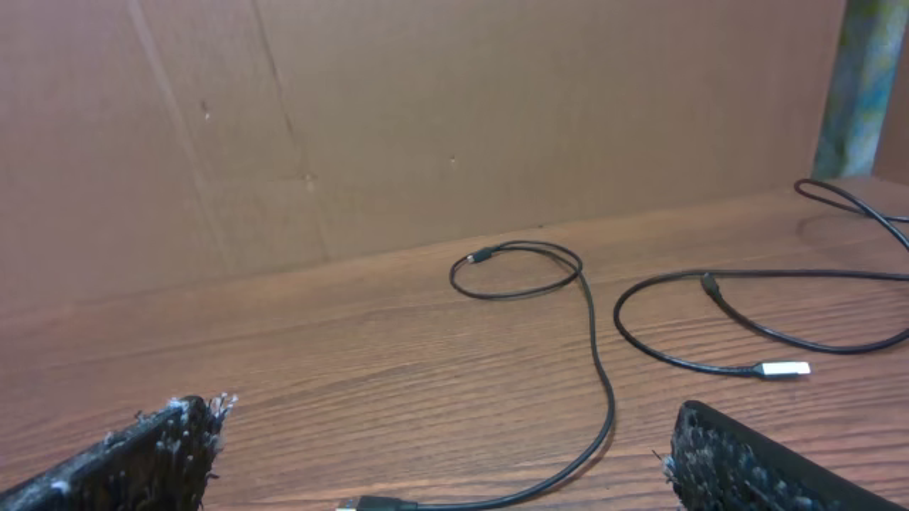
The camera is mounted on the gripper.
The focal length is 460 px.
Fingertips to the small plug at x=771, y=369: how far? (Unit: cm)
33cm

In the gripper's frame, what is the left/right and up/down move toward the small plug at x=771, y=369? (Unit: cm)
right: 23cm, down: 14cm

